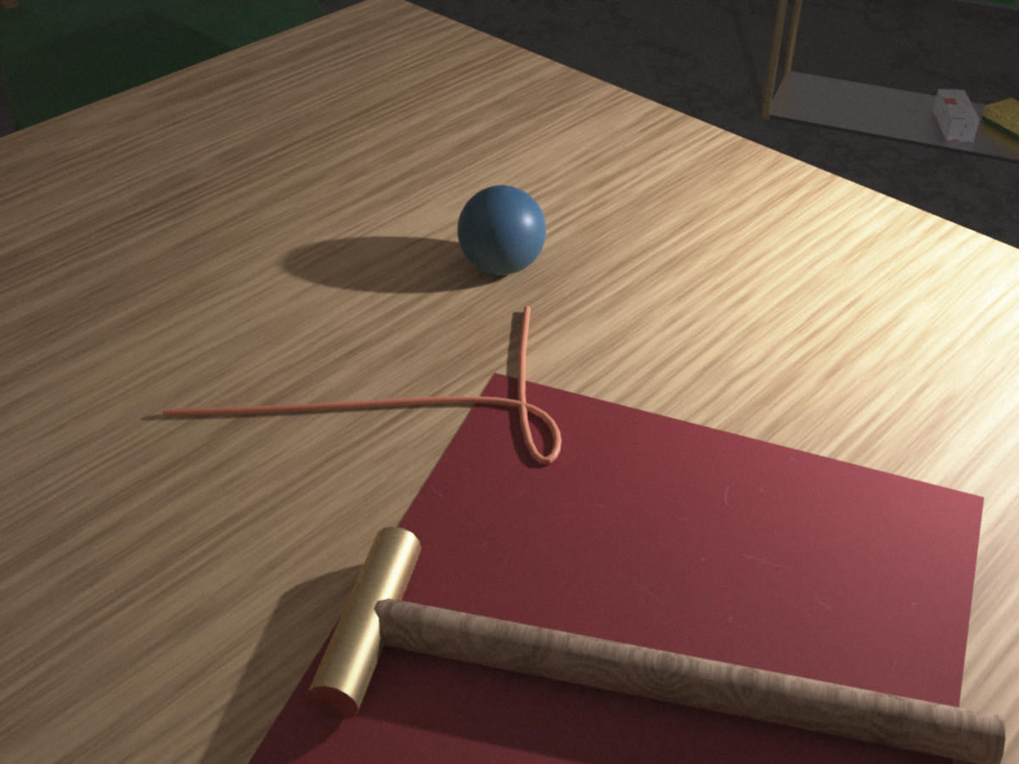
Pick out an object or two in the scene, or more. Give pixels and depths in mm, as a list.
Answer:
- hammer (620, 669): 602 mm

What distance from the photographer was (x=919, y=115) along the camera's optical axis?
2.43m

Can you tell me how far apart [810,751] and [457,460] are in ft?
0.90

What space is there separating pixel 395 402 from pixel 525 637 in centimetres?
22.5

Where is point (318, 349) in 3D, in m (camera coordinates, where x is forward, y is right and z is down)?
(0.837, -0.133, -0.023)

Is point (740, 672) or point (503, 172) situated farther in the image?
point (503, 172)

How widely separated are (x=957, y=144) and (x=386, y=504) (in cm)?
194.8

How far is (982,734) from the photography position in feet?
1.88

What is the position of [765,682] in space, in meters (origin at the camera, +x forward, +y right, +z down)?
(0.593, 0.127, 0.149)

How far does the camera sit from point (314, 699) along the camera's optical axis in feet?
1.96

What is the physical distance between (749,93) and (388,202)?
170.5 centimetres

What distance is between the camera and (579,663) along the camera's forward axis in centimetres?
60.6

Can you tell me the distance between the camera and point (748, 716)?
0.60 m

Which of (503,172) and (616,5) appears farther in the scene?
(616,5)

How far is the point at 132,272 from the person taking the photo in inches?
35.74

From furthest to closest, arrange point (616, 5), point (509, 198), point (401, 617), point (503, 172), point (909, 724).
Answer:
point (616, 5) > point (503, 172) > point (509, 198) > point (401, 617) > point (909, 724)

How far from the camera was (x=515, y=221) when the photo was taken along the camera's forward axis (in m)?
0.86

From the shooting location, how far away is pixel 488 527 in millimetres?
707
